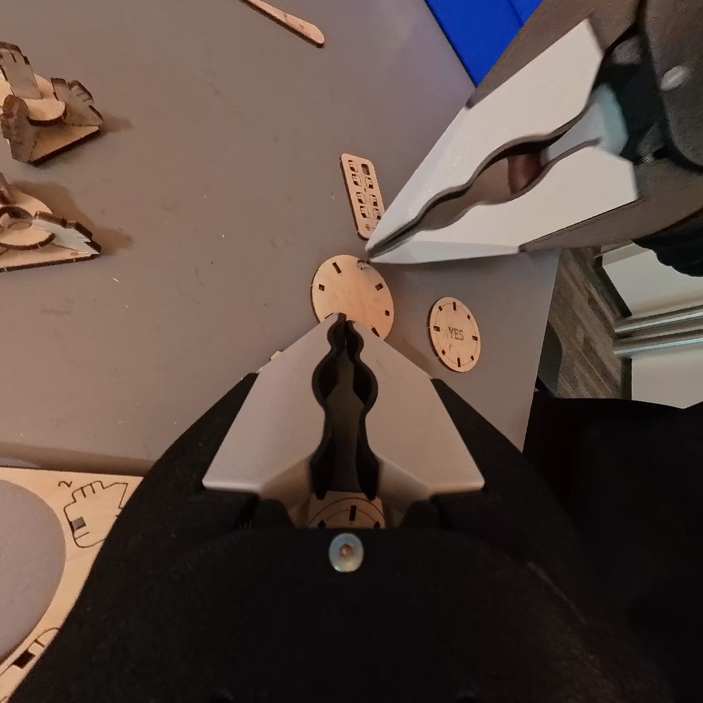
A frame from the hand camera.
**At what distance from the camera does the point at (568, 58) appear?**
about 0.101 metres

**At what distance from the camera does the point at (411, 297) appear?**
about 0.189 metres

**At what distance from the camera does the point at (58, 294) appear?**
about 0.097 metres

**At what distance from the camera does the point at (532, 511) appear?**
about 0.060 metres

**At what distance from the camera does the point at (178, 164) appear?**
about 0.126 metres

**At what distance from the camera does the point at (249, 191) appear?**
about 0.142 metres

